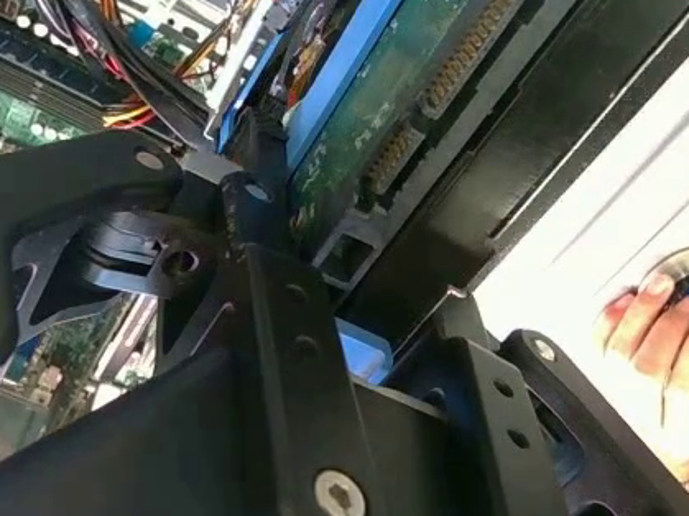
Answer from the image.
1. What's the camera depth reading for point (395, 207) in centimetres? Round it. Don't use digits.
Eleven centimetres.
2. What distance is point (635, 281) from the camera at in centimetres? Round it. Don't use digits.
Forty-five centimetres.
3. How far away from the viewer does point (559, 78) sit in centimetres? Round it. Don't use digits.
Ten centimetres.
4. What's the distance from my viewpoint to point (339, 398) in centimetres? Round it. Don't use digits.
Eight centimetres.
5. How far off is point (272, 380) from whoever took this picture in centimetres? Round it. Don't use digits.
Seven centimetres.
